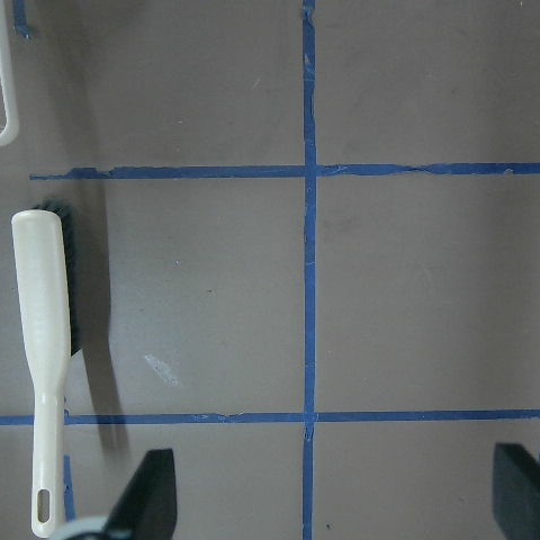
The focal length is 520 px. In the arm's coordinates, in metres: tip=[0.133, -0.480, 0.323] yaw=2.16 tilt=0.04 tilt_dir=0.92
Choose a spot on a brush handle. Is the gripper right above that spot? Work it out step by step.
Brush handle: pixel (47, 467)
Where the gripper would land: (301, 281)
Error right in the picture ≈ -0.220 m
Error up in the picture ≈ -0.143 m
Picture right, in the arm's axes = (cos(yaw), sin(yaw)) = (cos(2.16), sin(2.16)) = (-0.556, 0.831)
Picture up, in the arm's axes = (-sin(yaw), cos(yaw)) = (-0.831, -0.556)
Move = error right × picture right + error up × picture up = -0.220 × (-0.556, 0.831) + (-0.143) × (-0.831, -0.556) = (0.241, -0.103) m
New position = tip + move = (0.133, -0.480) + (0.241, -0.103) = (0.374, -0.583) m
Length of the move = √(0.241² + (-0.103)²) = 0.262 m
Lined up (within 0.02 m)? 0.262 ≥ 0.02, so no
